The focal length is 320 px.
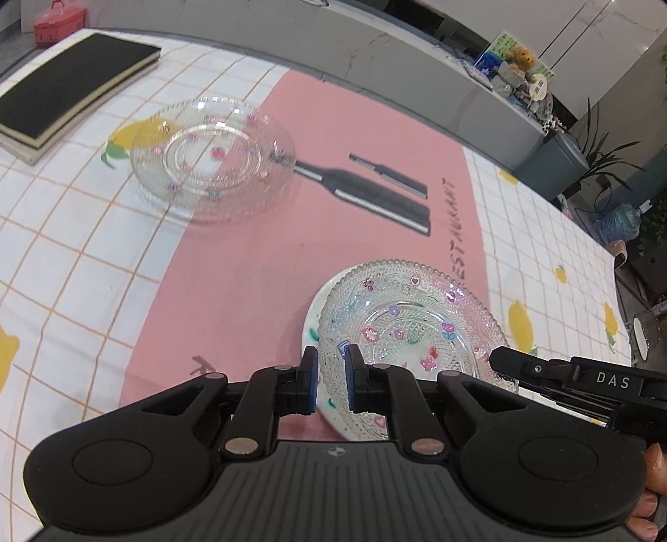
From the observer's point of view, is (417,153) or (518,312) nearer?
(518,312)

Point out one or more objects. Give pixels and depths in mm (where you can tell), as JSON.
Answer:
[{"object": "grey counter", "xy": [398, 63], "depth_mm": 1119}, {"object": "white painted plate", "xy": [329, 412], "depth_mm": 157}, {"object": "pink mat", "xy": [249, 271], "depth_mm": 220}, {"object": "black book", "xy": [66, 86]}, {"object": "red box", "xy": [58, 20]}]

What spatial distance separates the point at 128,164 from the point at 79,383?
0.591 ft

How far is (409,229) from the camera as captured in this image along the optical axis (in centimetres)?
30.4

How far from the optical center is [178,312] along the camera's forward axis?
0.187 meters

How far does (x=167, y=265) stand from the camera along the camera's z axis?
0.198m

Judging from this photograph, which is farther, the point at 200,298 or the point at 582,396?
the point at 200,298

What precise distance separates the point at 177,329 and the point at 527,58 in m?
1.720

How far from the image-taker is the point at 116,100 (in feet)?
0.802

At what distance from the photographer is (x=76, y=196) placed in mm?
188

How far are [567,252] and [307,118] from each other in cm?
48.8

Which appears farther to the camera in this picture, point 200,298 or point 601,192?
point 601,192

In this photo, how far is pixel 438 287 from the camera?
0.211 meters

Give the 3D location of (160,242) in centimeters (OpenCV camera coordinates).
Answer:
(-12.4, -2.1, 20.3)

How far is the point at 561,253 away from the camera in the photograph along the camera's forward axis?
17.46 inches

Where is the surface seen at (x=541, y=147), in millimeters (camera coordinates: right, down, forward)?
(1032, -623, 1242)

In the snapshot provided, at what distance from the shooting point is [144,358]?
0.165 m

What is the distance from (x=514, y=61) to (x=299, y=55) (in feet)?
3.360
